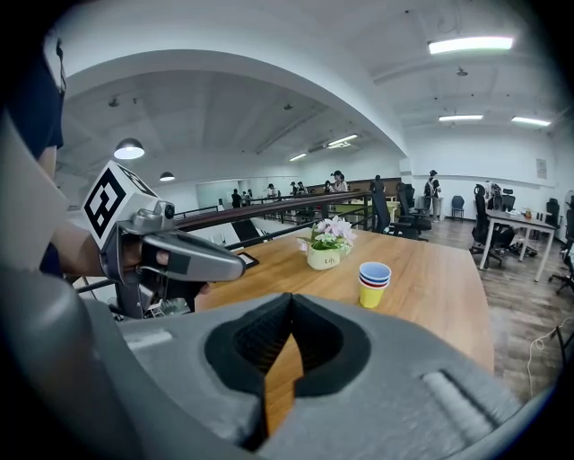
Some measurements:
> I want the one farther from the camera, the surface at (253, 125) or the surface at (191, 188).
The farther one is the surface at (191, 188).
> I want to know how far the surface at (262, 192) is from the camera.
The surface at (262, 192) sits about 6.06 meters away.
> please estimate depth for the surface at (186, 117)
About 2.52 meters from the camera.
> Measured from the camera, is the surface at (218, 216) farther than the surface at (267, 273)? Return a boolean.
true
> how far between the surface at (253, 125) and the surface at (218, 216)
They're about 4.54 meters apart.
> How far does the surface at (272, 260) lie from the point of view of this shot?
Around 0.61 meters.
